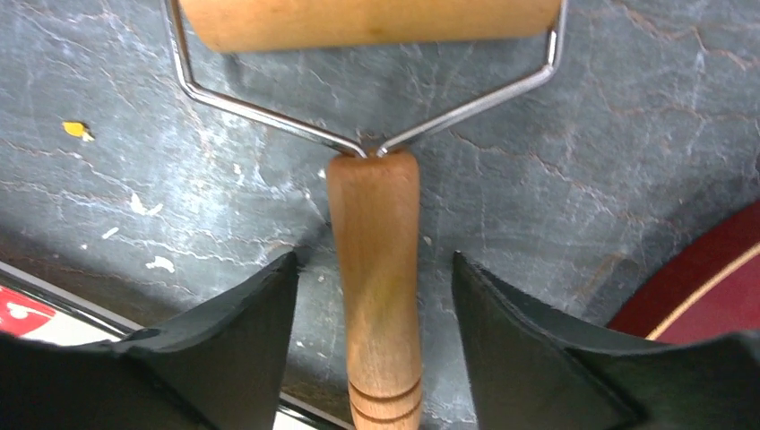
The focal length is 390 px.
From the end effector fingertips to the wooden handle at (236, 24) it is 9.1 cm.
